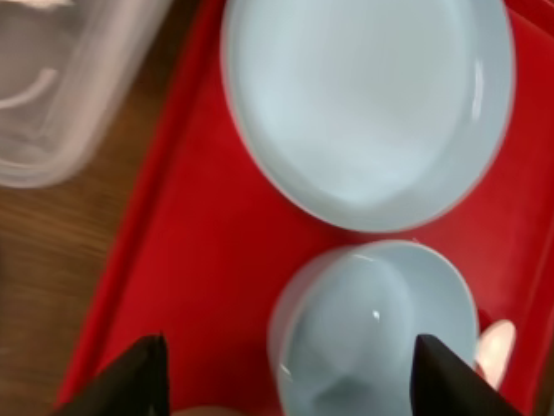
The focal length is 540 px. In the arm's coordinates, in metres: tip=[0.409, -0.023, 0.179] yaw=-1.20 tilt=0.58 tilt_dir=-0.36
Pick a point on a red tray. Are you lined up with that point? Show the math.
Red tray: pixel (217, 242)
Where the gripper would land: (139, 228)
Error right in the image ≈ 0.040 m
Error up in the image ≈ -0.009 m
Image right, in the arm's axes = (cos(yaw), sin(yaw)) = (cos(-1.20), sin(-1.20)) = (0.362, -0.932)
Image up, in the arm's axes = (-sin(yaw), cos(yaw)) = (0.932, 0.362)
Move = error right · image right + error up · image up = 0.040 · (0.362, -0.932) + (-0.009) · (0.932, 0.362) = (0.006, -0.041) m
Goal = tip + move = (0.409, -0.023) + (0.006, -0.041) = (0.415, -0.064) m
Length of the move = √(0.006² + (-0.041)²) = 0.041 m
Lined up (within 0.02 m)? 0.041 ≥ 0.02, so no
